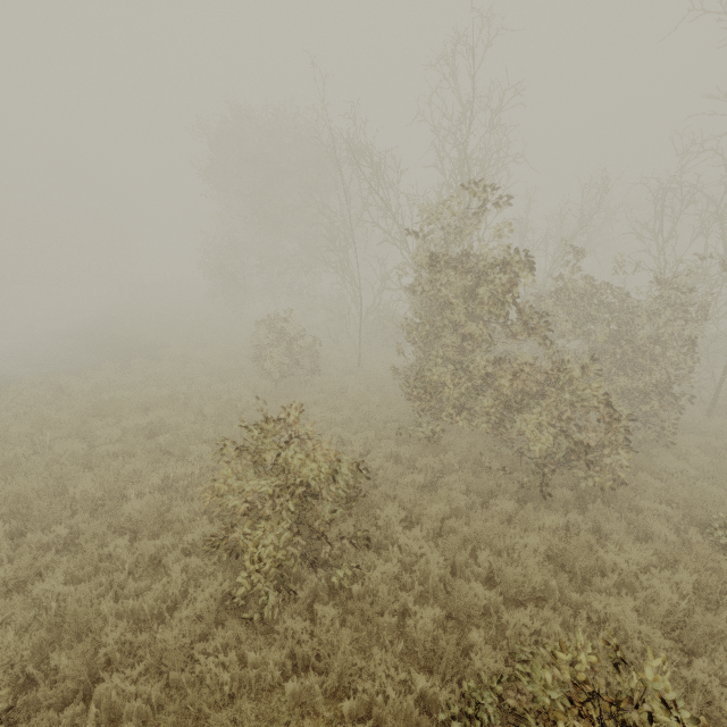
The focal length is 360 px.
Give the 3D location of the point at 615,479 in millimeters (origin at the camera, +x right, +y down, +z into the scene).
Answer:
(5684, 2630, 8211)

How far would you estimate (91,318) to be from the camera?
89.1 feet

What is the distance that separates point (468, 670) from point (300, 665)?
202cm

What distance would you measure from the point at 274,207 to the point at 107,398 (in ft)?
52.2

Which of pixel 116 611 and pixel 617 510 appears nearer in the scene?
pixel 116 611

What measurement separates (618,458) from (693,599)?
8.61 feet

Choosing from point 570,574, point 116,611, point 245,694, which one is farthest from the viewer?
point 570,574

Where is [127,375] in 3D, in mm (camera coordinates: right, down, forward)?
(-9124, 462, 14070)

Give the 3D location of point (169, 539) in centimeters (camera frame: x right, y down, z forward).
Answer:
(-320, 290, 600)

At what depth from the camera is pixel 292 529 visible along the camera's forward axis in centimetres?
533

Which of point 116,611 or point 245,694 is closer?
point 245,694

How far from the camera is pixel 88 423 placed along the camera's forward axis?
33.0ft

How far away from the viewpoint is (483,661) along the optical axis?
4223mm

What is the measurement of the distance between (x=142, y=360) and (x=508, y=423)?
46.8 ft

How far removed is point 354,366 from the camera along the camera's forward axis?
57.6 ft

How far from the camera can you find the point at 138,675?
431 cm

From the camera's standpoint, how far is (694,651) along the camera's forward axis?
506 centimetres

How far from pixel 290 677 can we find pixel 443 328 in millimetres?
6624

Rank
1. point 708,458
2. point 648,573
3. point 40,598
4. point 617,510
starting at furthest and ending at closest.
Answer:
point 708,458
point 617,510
point 648,573
point 40,598

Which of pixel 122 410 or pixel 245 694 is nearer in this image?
pixel 245 694

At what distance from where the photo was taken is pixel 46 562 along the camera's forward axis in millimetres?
5484
